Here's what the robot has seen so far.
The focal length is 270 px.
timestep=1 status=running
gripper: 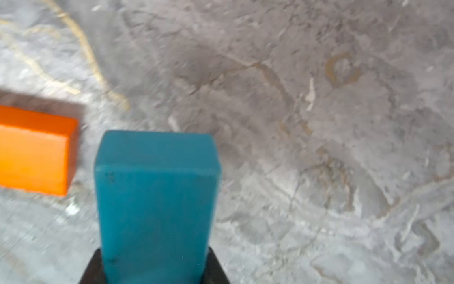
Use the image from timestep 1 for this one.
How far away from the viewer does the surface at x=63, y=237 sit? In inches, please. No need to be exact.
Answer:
5 in.
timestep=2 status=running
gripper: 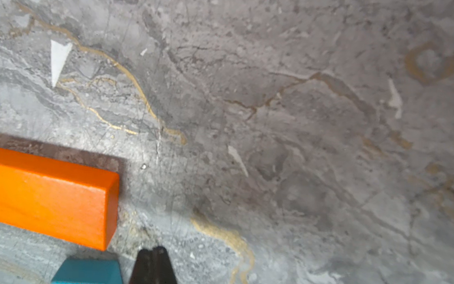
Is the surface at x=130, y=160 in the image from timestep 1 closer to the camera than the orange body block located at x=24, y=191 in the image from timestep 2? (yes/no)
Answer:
Yes.
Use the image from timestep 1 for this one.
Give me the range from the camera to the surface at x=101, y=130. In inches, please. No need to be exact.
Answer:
4 in.
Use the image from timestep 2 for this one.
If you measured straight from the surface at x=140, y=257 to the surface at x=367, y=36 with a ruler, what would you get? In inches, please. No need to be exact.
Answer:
4 in.
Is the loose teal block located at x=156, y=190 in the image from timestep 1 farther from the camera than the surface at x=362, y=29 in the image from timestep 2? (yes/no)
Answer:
No.
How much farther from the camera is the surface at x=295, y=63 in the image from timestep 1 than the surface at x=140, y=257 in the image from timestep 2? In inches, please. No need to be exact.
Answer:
1 in.
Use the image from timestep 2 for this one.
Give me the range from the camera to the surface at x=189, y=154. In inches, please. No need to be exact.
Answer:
4 in.
